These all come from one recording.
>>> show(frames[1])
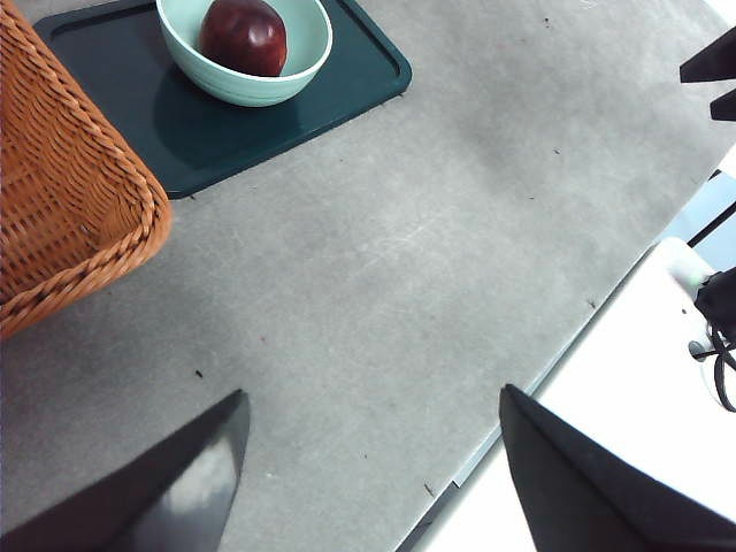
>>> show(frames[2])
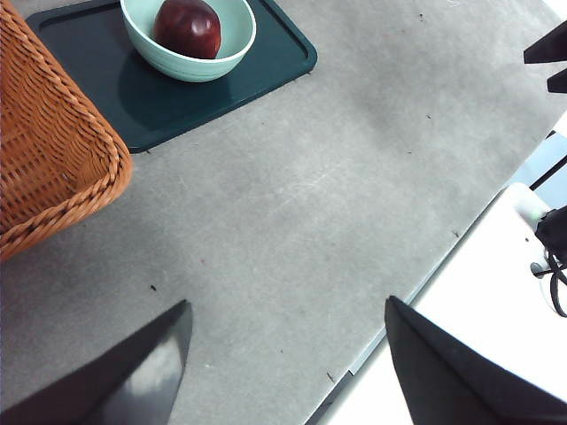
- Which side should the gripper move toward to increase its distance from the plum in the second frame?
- Right.
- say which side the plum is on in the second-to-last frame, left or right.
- Left.
